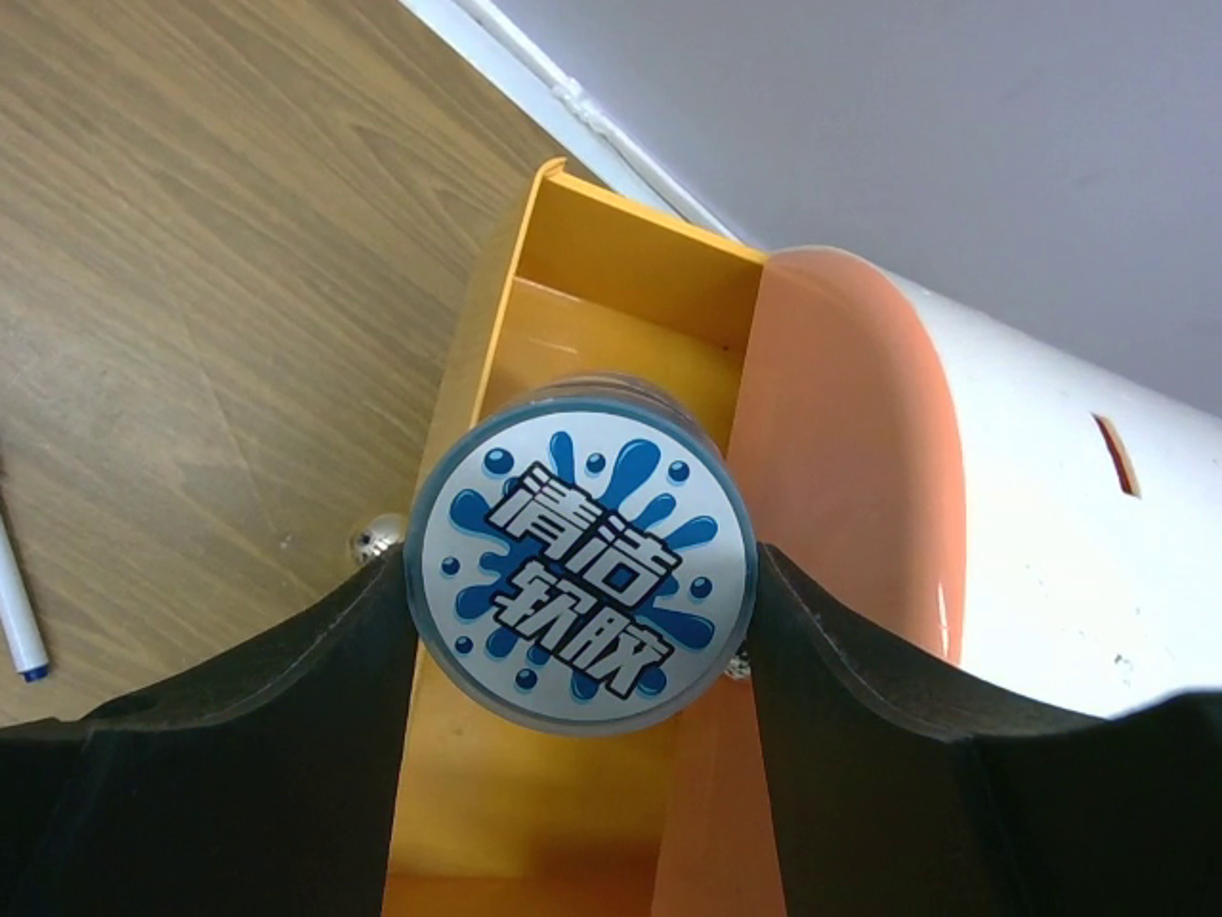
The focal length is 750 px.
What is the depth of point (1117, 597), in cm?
15.8
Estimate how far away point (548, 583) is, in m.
0.129
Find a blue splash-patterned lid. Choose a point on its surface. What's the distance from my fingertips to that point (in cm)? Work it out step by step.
Where the fingertips would meet: pixel (585, 562), depth ≈ 14.9 cm
Blue splash-patterned lid: pixel (579, 554), depth ≈ 12.7 cm
Forward = object depth - fingertip depth = 12.7 - 14.9 = -2.2 cm
Right of the fingertips ≈ 0.0 cm
Down from the fingertips ≈ -0.4 cm
Total distance = √(forward² + right² + down²) = √((-2.2)² + 0.0² + (-0.4)²) = 2.2 cm
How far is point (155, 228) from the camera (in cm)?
31.7
